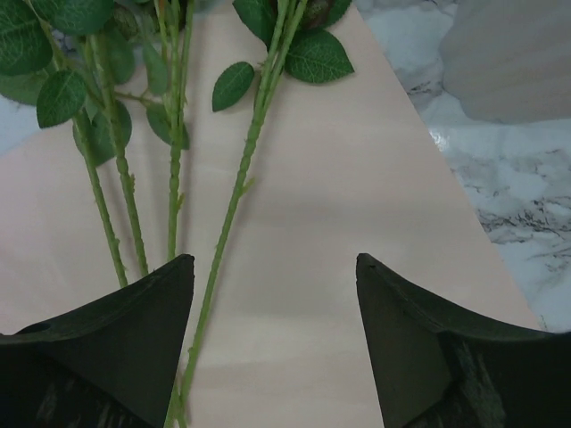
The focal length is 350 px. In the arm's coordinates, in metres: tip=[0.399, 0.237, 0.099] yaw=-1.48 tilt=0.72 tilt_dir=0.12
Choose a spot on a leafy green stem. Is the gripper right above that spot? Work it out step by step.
Leafy green stem: pixel (95, 42)
Going straight down, the gripper lands at: (281, 228)
Gap right in the picture ≈ -0.088 m
Gap up in the picture ≈ 0.101 m
Picture right, in the arm's axes = (cos(yaw), sin(yaw)) = (cos(-1.48), sin(-1.48)) = (0.091, -0.996)
Picture up, in the arm's axes = (-sin(yaw), cos(yaw)) = (0.996, 0.091)
Move = gap right × picture right + gap up × picture up = -0.088 × (0.091, -0.996) + 0.101 × (0.996, 0.091) = (0.093, 0.097) m
New position = tip + move = (0.399, 0.237) + (0.093, 0.097) = (0.492, 0.334) m
Length of the move = √(0.093² + 0.097²) = 0.134 m
Lined up (within 0.02 m)? 0.134 ≥ 0.02, so no
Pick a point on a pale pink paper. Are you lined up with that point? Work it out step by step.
Pale pink paper: pixel (353, 177)
Going straight down, the gripper lands at: (281, 228)
Gap right in the picture ≈ 0.046 m
Gap up in the picture ≈ 0.032 m
Picture right, in the arm's axes = (cos(yaw), sin(yaw)) = (cos(-1.48), sin(-1.48)) = (0.091, -0.996)
Picture up, in the arm's axes = (-sin(yaw), cos(yaw)) = (0.996, 0.091)
Move = gap right × picture right + gap up × picture up = 0.046 × (0.091, -0.996) + 0.032 × (0.996, 0.091) = (0.036, -0.043) m
New position = tip + move = (0.399, 0.237) + (0.036, -0.043) = (0.435, 0.194) m
Length of the move = √(0.036² + (-0.043)²) = 0.056 m
Lined up (within 0.02 m)? 0.056 ≥ 0.02, so no
